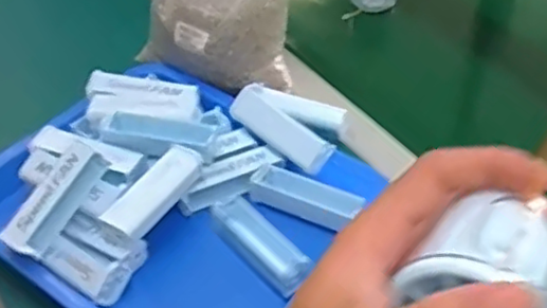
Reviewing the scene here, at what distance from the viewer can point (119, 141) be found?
0.635m

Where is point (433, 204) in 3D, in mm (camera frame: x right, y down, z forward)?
(64, 20, 278)

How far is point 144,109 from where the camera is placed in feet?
2.214

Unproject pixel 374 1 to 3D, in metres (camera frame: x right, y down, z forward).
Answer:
(0.122, -0.183, 0.866)

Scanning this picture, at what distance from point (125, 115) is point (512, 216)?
465mm

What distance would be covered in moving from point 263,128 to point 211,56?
0.093 metres

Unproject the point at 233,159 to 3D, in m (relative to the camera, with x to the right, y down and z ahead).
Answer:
(-0.036, 0.006, 0.648)

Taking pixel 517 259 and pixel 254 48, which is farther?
pixel 254 48

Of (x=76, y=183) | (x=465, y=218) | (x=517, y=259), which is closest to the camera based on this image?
(x=517, y=259)

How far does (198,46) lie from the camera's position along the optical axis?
2.352ft

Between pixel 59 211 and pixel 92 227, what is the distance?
0.030m

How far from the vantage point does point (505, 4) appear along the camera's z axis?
1094mm

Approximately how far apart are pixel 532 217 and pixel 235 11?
0.491 meters

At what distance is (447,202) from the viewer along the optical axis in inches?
10.95

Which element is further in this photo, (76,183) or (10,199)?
(10,199)

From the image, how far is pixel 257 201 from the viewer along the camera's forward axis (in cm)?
65.5

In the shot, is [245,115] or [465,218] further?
[245,115]

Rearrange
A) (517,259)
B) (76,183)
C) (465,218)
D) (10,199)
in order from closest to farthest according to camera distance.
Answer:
(517,259) → (465,218) → (76,183) → (10,199)

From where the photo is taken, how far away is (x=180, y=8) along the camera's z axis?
0.717 m

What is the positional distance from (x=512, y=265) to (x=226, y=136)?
0.457m

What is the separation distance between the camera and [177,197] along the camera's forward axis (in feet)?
2.008

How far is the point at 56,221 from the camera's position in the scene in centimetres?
58.8

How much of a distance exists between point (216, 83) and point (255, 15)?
3.05 inches
